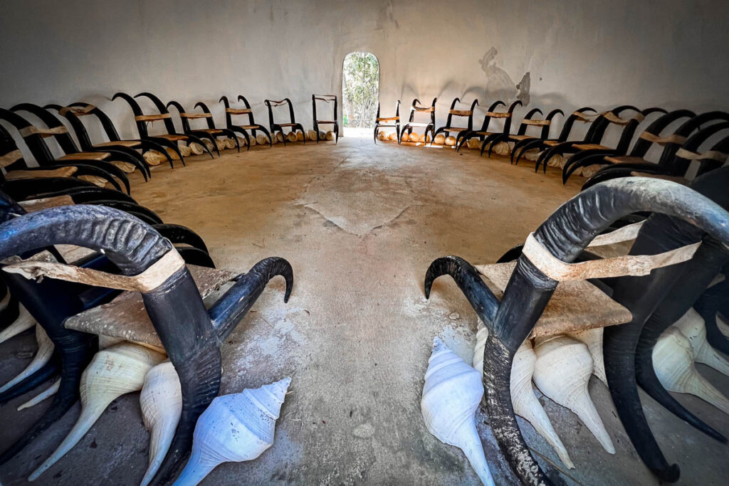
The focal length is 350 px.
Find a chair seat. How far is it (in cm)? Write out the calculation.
Pixel: (134, 310)
Edges: (66, 328), (234, 274)
Size in the image = √((234 - 66)² + (328 - 274)²) = 176 px
Actual size ≈ 50.8 cm
Depth = focal length · actual size / size in the image = 350 · 50.8 / 176 = 101.0 cm
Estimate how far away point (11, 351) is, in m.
1.175
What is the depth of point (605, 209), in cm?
78.9
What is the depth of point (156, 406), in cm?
97.8
